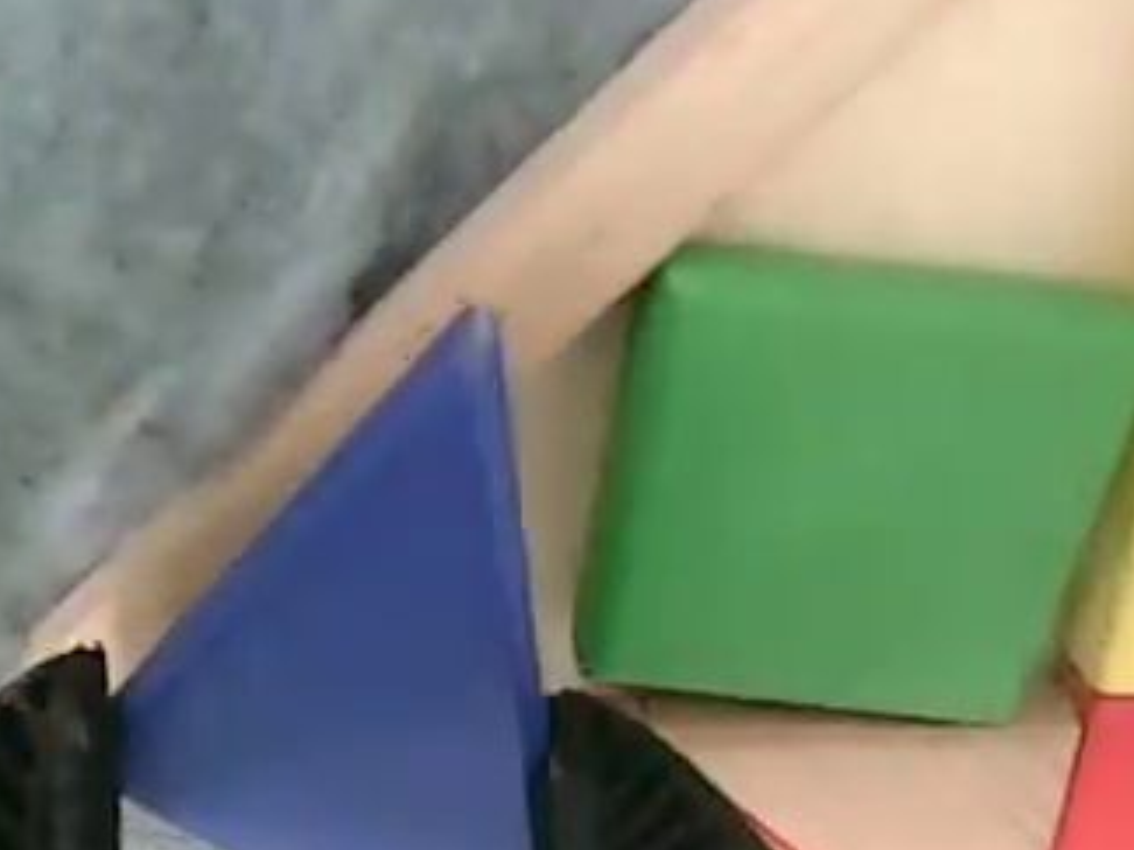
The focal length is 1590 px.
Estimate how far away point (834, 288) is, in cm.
11.2
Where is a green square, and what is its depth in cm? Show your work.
Pixel: (859, 477)
Opposite edges: (608, 451), (1100, 517)
Apparent size = √((1100 - 608)² + (517 - 451)²) = 496 px
True size ≈ 3.6 cm
Depth = focal length · true size / apparent size = 1590 · 3.6 / 496 = 11.5 cm
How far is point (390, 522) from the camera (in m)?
0.11
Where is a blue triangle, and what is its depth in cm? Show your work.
Pixel: (355, 648)
Opposite edges: (124, 700), (536, 671)
Apparent size = √((536 - 124)² + (700 - 671)²) = 413 px
True size ≈ 3.2 cm
Depth = focal length · true size / apparent size = 1590 · 3.2 / 413 = 12.3 cm
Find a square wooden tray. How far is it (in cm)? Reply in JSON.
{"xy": [810, 19], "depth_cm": 10.4}
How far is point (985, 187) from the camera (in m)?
0.11
